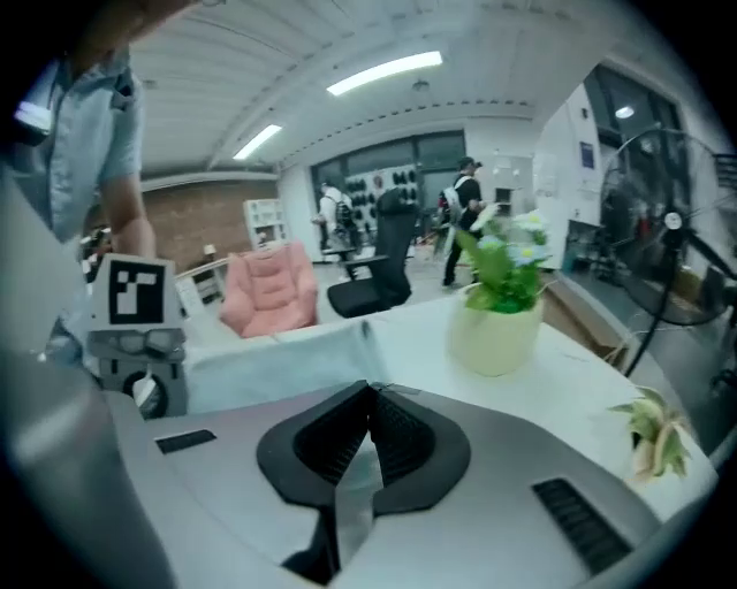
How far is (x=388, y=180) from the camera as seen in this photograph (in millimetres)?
3113

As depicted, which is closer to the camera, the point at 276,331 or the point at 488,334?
the point at 488,334

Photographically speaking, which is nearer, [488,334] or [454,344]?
[488,334]

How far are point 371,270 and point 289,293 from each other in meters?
0.720

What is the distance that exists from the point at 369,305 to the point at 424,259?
2.177 m

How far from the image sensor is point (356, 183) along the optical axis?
3.421 meters

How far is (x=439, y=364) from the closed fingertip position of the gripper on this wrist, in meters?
0.134

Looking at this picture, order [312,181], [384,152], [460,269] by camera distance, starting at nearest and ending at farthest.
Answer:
1. [460,269]
2. [384,152]
3. [312,181]

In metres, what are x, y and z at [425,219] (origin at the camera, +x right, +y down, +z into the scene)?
(1.089, -1.544, 3.135)

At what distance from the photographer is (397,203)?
1044 mm

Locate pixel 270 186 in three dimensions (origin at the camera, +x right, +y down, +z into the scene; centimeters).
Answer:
(-256.2, -286.2, 365.6)

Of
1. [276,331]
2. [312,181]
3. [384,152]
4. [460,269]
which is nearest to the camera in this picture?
[276,331]

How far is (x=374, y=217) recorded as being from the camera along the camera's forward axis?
3.573 m

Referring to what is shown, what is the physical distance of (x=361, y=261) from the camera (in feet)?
2.778

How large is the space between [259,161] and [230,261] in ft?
12.068

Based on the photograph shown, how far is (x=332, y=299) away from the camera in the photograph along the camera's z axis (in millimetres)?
1155

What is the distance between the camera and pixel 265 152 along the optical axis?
2.733 metres

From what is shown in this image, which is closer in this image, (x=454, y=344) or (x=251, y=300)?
(x=454, y=344)

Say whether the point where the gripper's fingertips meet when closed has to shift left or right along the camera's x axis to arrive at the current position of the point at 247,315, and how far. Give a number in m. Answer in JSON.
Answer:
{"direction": "left", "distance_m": 0.774}

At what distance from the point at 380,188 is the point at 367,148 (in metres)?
0.926

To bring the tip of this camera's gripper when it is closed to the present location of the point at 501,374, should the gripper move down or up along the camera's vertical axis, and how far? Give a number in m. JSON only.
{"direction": "down", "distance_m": 0.034}

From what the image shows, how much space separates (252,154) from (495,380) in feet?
15.551

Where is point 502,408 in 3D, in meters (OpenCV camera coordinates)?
(0.131, 0.109, 0.128)

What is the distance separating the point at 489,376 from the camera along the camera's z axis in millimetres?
165

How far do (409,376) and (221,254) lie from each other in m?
4.355

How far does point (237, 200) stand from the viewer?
3.047 meters

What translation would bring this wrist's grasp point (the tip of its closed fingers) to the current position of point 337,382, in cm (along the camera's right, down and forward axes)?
(-3.0, 4.5, 8.0)
